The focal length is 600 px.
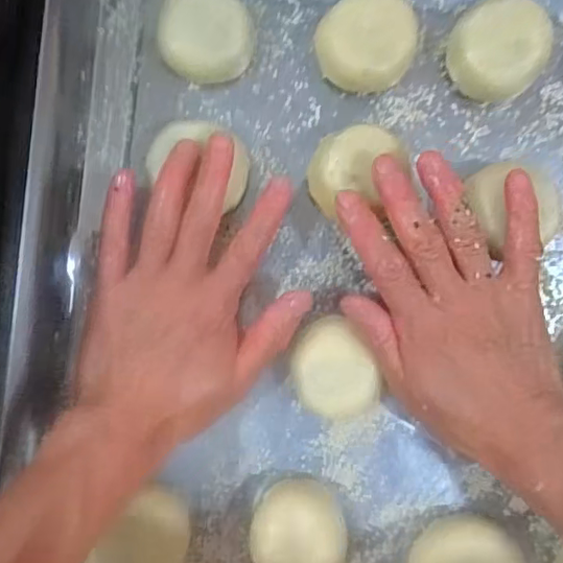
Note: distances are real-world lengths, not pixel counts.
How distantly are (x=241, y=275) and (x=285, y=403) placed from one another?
85 mm

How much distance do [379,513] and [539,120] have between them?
236 millimetres

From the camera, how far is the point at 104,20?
0.335 m

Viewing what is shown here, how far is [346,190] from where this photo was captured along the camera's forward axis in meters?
0.296

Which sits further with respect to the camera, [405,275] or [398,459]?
[398,459]

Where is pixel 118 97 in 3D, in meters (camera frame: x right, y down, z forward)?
(-0.092, -0.103, 0.336)

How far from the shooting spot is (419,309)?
0.958 ft

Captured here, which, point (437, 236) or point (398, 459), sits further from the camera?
point (398, 459)

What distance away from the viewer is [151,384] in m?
0.296

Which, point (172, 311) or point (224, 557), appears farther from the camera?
point (224, 557)

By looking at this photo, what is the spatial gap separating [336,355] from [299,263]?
5.9 cm

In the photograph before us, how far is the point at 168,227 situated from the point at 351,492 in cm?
17.9

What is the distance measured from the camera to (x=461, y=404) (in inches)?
11.37

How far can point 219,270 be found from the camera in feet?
1.005

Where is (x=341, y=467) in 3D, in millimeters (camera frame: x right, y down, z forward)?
(33, 104, 342)

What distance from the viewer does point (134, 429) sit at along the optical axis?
288 millimetres

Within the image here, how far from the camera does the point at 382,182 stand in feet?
0.956

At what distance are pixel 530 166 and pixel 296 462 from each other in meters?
0.210

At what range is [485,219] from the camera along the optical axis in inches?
12.21

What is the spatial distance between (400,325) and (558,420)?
8.4 cm

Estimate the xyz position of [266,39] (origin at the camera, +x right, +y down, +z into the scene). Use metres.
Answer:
(-0.008, -0.136, 0.337)
